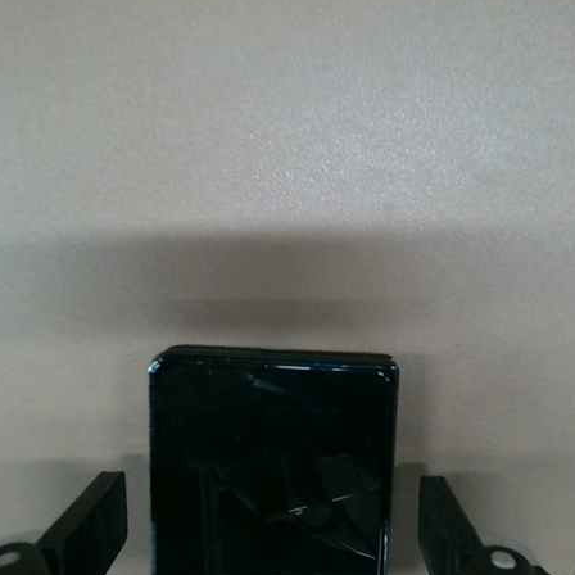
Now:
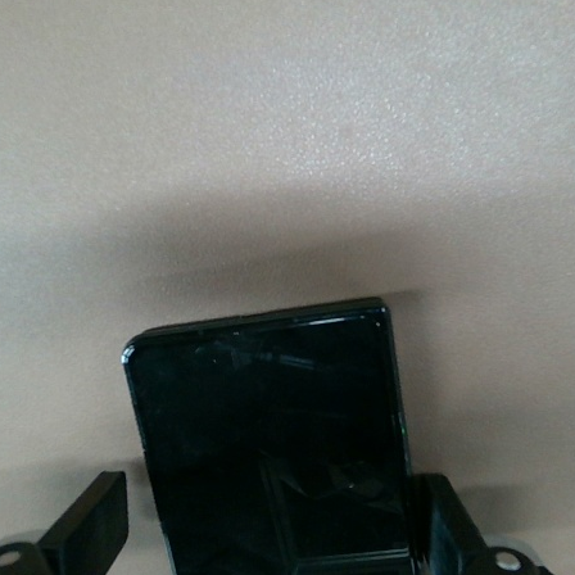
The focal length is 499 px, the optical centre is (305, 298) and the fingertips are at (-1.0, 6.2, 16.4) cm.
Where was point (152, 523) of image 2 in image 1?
[139, 526]
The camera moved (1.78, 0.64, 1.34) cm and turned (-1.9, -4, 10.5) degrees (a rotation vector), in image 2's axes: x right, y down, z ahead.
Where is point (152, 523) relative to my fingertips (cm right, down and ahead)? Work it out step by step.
In image 1: (139, 526)
Lens distortion: small
Without the rotation = (139, 526) rotated by (1.9, 4, -10.5) degrees = (220, 525)
Parallax in x = 220 - 152 = 68 px
Pixels from centre = 220 - 305 = -85 px
Depth = (focal length · move right - pixels from centre · move ahead) / parallax = (499 · 1.78 - (-85) · 1.34) / 68 = (888.22 - (-113.9)) / 68 = 1002.12 / 68 = 14.7 cm
Right of the camera = (x - centre x) · depth / focal length = (152 - 305) · 14.7 / 499 = -4.5 cm
Down from the camera = (y - centre y) · depth / focal length = (523 - 298) · 14.7 / 499 = 6.6 cm
From the fingertips = (right, down, depth) - fingertips = (-4.5, 6.6, 14.7) - (-1.0, 6.2, 16.4) = (-3.5, 0.4, -1.7) cm
Is that point where the fingertips would close? maybe
